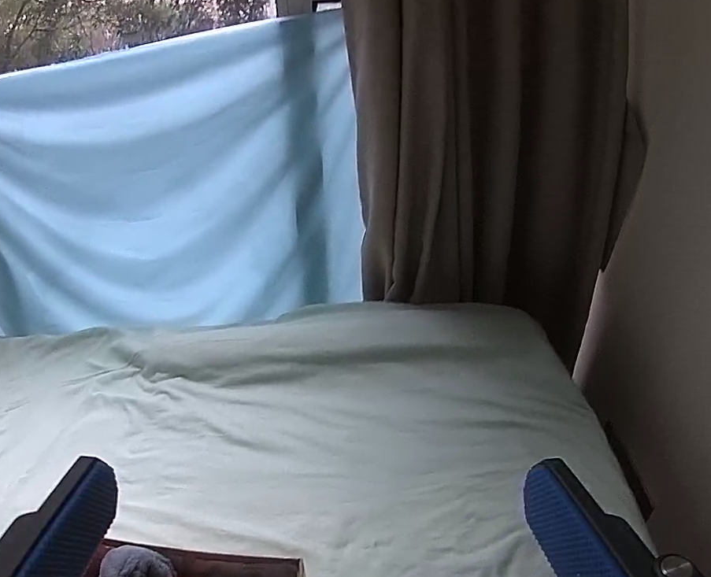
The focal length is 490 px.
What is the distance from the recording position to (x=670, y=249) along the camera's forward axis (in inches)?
28.85

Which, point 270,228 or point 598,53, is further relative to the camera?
point 270,228

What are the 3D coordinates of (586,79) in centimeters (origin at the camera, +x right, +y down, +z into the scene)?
(46.5, -41.9, 82.4)

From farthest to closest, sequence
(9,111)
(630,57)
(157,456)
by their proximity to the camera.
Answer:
(9,111) → (630,57) → (157,456)

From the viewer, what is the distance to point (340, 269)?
1197mm

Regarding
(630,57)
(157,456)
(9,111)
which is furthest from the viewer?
(9,111)

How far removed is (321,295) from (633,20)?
97.5 cm

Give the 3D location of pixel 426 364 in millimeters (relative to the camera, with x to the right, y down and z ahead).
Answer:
(126, 132, 841)

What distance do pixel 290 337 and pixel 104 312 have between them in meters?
0.63

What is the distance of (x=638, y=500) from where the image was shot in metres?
0.79

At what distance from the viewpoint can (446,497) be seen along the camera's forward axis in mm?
620

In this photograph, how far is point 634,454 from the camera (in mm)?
825

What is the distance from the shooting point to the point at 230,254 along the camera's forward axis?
3.771ft

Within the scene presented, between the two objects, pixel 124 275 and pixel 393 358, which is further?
pixel 124 275

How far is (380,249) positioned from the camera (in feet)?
3.12

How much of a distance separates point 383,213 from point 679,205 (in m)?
0.55

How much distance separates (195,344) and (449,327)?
47.8 centimetres

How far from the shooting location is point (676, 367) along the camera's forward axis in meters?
0.72

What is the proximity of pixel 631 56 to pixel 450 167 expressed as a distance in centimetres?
44.9

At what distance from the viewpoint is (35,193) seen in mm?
1003

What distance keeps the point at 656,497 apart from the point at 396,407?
55.0cm

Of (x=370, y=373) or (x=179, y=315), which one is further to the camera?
(x=179, y=315)

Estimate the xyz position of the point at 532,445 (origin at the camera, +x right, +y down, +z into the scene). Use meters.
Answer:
(0.276, 0.236, 0.684)
